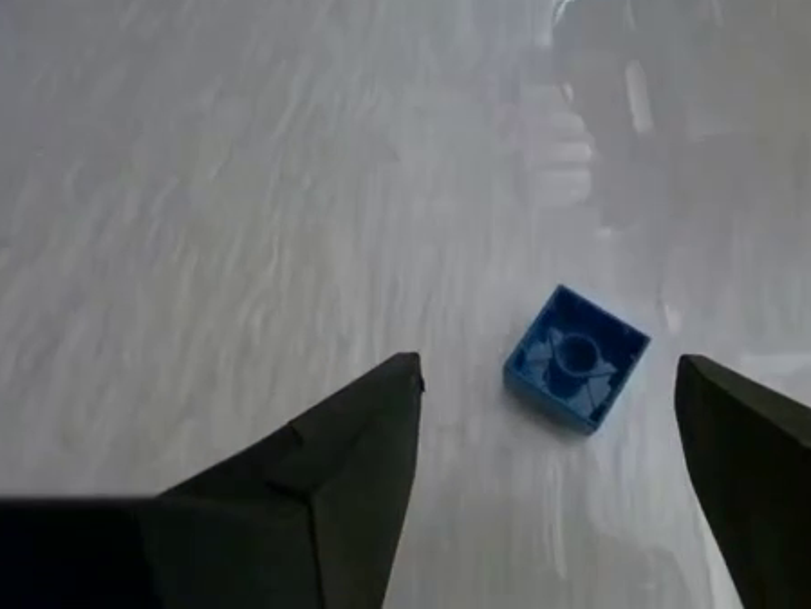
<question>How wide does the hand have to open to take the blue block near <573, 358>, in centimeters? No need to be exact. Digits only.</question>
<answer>3</answer>
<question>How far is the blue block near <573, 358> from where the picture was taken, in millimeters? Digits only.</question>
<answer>179</answer>
